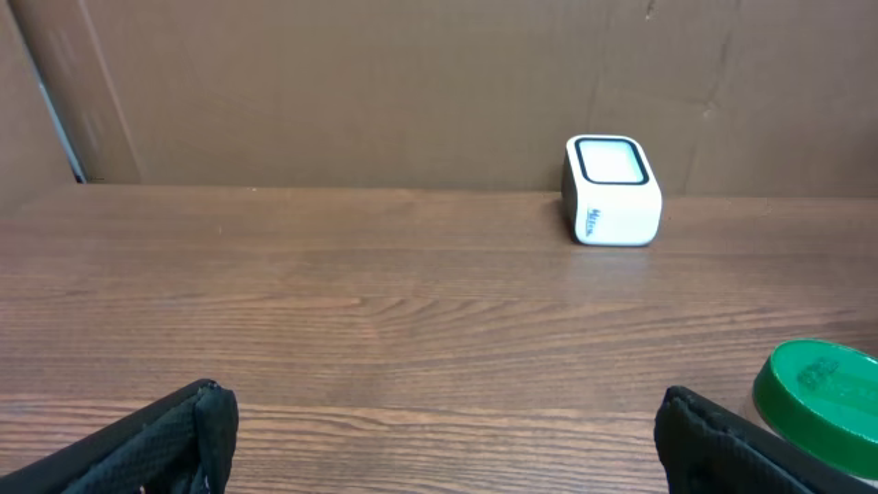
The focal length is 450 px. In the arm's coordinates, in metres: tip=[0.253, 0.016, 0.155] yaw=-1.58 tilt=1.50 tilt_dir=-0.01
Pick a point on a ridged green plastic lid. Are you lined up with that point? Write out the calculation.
Ridged green plastic lid: at (815, 386)
Spot straight below the gripper: below the picture
Error right in the picture ≈ 0.183 m
Error up in the picture ≈ 0.087 m
Picture right, in the arm's axes = (cos(yaw), sin(yaw)) = (cos(-1.58), sin(-1.58)) = (-0.009, -1.000)
Picture up, in the arm's axes = (-sin(yaw), cos(yaw)) = (1.000, -0.009)
Move = error right × picture right + error up × picture up = 0.183 × (-0.009, -1.000) + 0.087 × (1.000, -0.009) = (0.085, -0.184) m
New position = tip + move = (0.253, 0.016) + (0.085, -0.184) = (0.338, -0.168) m
Distance to move = √(0.085² + (-0.184)²) = 0.203 m
Lined up (within 0.02 m)? 0.203 ≥ 0.02, so no
